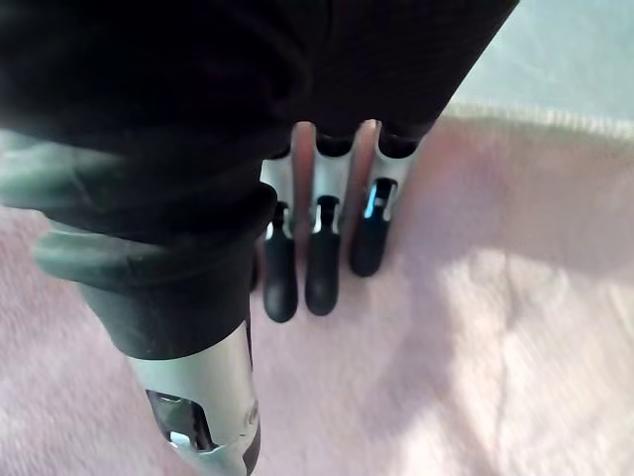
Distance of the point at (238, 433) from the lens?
roughly 80 mm

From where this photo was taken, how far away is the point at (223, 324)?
roughly 66 mm

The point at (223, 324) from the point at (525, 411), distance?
roughly 128 mm

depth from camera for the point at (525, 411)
roughly 120 mm

